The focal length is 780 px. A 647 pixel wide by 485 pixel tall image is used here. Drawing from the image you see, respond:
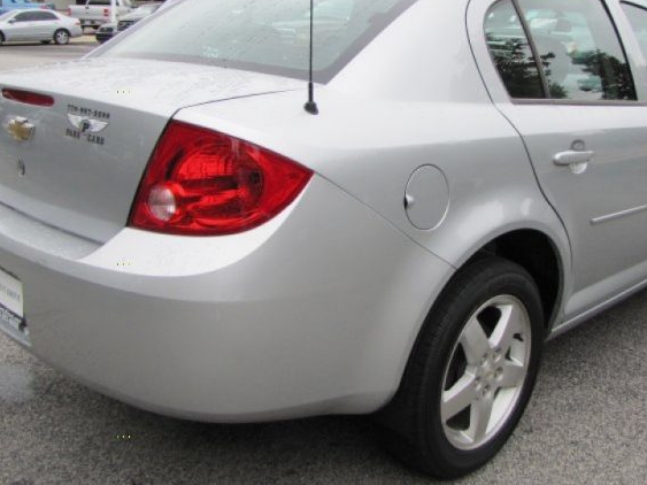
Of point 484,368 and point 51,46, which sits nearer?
point 484,368

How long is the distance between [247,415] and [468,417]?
2.92 ft

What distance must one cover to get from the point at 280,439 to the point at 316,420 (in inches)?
7.3

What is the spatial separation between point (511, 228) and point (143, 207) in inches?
45.0

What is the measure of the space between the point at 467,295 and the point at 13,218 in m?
1.39

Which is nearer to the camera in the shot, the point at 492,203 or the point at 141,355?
the point at 141,355

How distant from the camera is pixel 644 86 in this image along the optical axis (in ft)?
10.9

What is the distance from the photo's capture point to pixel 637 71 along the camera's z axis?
129 inches

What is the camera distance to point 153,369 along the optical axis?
6.58ft

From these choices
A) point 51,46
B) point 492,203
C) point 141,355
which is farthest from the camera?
point 51,46

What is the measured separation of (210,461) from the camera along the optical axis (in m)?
2.61

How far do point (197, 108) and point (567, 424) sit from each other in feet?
5.95

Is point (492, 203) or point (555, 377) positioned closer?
point (492, 203)

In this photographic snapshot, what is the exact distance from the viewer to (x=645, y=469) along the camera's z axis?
261 centimetres

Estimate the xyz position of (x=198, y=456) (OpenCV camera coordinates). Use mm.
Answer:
(-415, 710, 2640)

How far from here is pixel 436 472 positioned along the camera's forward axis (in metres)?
2.45

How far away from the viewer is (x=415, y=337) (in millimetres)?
2225

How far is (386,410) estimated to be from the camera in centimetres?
236

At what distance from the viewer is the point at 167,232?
200cm

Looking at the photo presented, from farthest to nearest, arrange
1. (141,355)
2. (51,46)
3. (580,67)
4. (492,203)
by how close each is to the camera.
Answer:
(51,46), (580,67), (492,203), (141,355)

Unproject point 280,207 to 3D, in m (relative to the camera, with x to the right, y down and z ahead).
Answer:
(-0.11, -0.09, 1.94)

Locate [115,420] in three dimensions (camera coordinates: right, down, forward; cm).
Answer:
(-74, 63, 285)

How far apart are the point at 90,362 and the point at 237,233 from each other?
1.88ft
